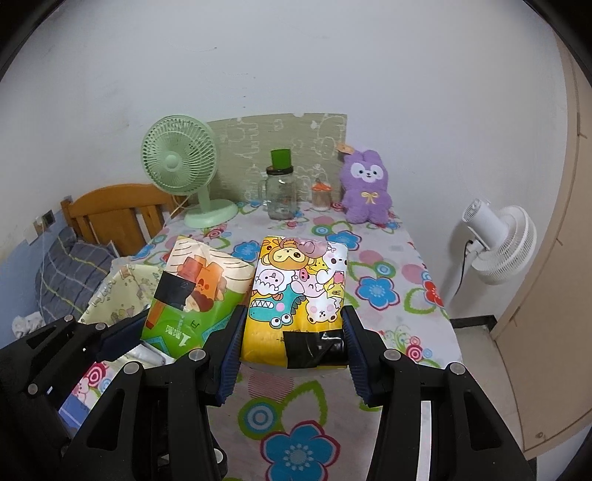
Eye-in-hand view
Query: Which one is closer up, the green tissue pack at (192, 292) or the green desk fan at (181, 167)?
Result: green tissue pack
Query: Which one is closer up, the yellow cartoon tissue pack at (300, 292) or the purple plush bunny at (366, 192)?
Result: yellow cartoon tissue pack
Query: Which one is closer up, the point at (135, 96) or the flowered tablecloth at (374, 292)?
Result: flowered tablecloth at (374, 292)
Query: Which one is closer up, the point at (376, 343) or the green lid at (281, 159)?
Result: point at (376, 343)
Query: Which one is closer up, the point at (381, 267) or the small jar at (320, 193)?
Result: point at (381, 267)
Query: Which one is closer up, the wooden chair at (111, 211) or the point at (424, 115)?
Result: point at (424, 115)
Query: Which object has the greater depth, the point at (359, 373) or the point at (264, 131)?
Result: point at (264, 131)
Query: is the camera less than 40 cm away from the point at (342, 222)
True or false?
Result: false
